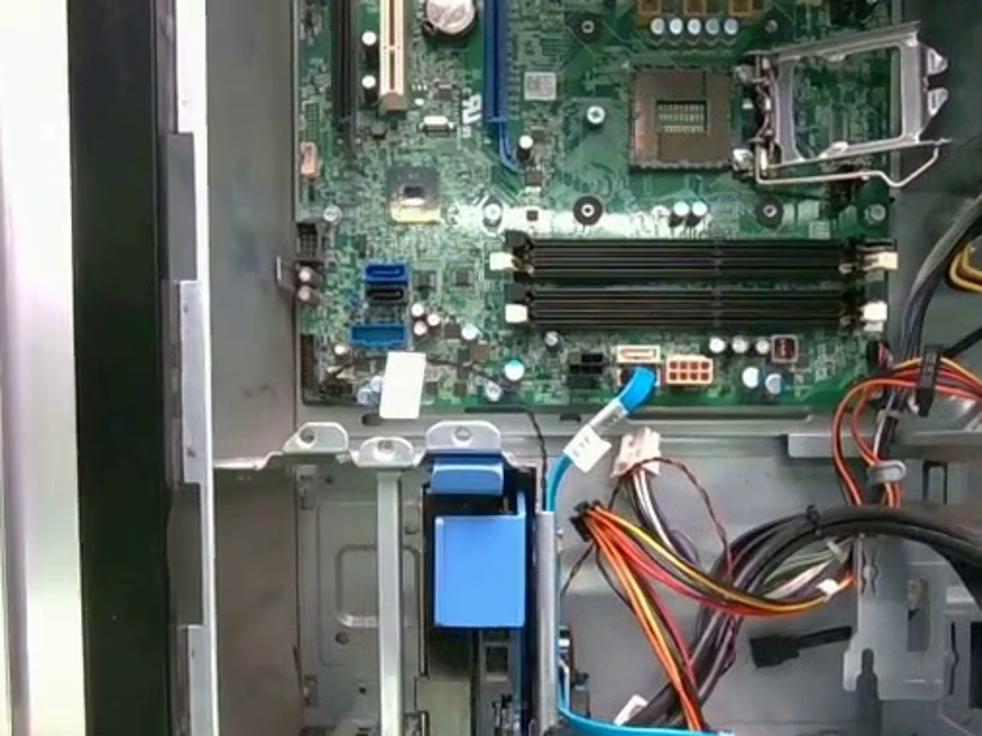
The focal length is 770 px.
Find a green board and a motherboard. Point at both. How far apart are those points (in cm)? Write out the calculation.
Green board: at (398, 192), depth ~ 31.4 cm
Motherboard: at (535, 204), depth ~ 31.6 cm
Offset in the image plane ~ 5.7 cm
Depth offset = 31.6 - 31.4 = 0.2 cm
Total distance = sqrt(offset in the image plane**2 + depth offset**2) = sqrt(5.7**2 + 0.2**2) = 5.7 cm
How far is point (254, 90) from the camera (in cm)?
26.9
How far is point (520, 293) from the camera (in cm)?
29.6
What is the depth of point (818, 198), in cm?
31.5
